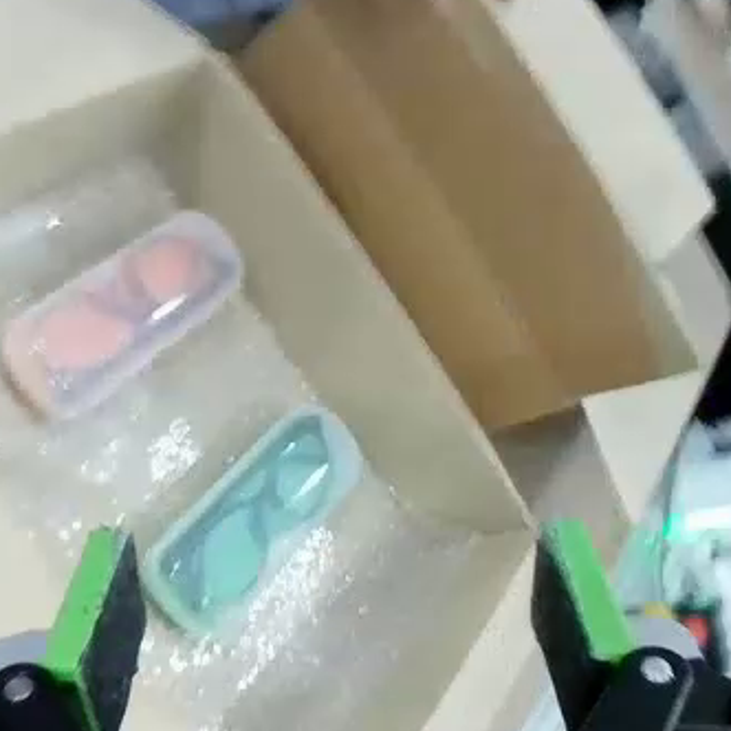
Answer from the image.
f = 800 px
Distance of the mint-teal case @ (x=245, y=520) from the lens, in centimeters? Depth: 43.3 cm.
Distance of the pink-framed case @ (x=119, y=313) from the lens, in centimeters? Depth: 44.3 cm.
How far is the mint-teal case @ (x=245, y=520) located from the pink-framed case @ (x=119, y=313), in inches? About 5.3 in, straight-line.
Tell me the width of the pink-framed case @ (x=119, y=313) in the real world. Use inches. Best guess: 2.5 in.
